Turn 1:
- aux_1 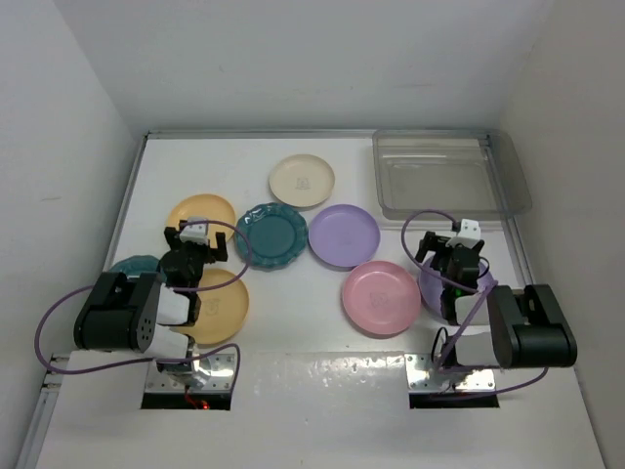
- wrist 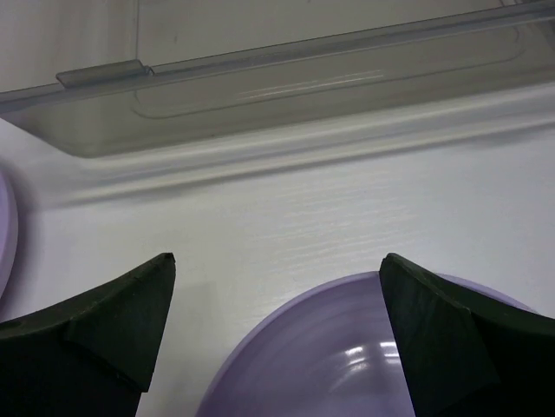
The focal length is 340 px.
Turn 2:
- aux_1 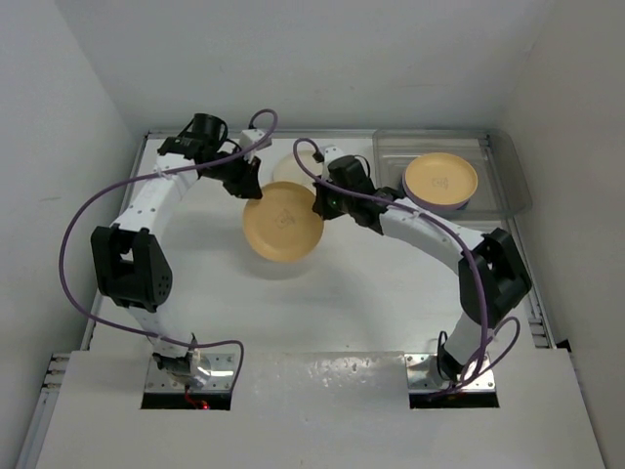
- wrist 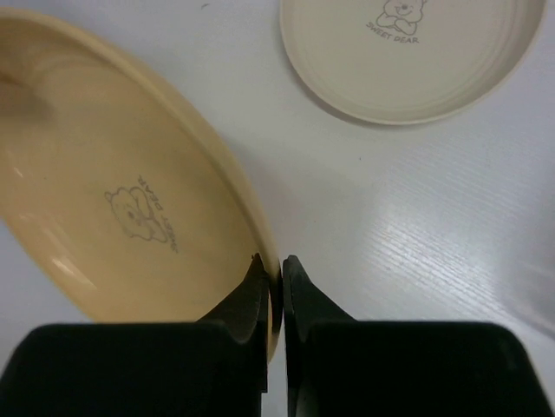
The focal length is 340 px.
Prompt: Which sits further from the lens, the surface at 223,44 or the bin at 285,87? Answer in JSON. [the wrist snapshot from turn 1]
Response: {"answer": "surface at 223,44"}

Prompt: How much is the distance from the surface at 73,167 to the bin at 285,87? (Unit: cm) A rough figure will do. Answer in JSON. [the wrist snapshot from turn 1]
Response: {"answer_cm": 15}

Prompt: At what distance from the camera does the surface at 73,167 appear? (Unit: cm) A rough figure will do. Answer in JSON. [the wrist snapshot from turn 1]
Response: {"answer_cm": 23}

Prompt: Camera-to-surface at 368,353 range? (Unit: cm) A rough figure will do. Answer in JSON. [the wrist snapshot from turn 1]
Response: {"answer_cm": 17}

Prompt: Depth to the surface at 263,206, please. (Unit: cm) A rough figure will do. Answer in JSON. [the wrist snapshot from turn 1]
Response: {"answer_cm": 21}

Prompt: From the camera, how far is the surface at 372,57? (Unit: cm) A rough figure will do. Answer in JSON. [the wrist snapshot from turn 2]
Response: {"answer_cm": 28}

